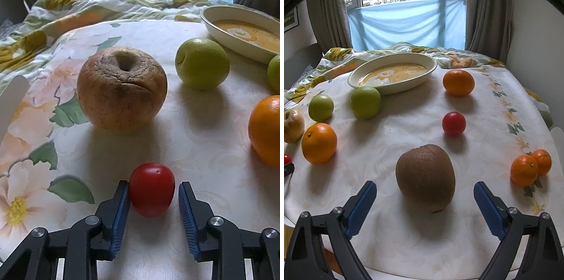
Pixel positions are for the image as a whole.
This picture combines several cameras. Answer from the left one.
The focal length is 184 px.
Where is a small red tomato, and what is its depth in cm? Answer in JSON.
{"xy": [151, 189], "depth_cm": 10.2}
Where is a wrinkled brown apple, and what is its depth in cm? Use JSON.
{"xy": [122, 87], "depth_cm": 10.9}
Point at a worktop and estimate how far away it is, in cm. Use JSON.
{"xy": [230, 190], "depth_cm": 12.5}
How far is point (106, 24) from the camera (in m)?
0.30
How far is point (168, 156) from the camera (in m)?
0.14
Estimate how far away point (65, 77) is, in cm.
20.8
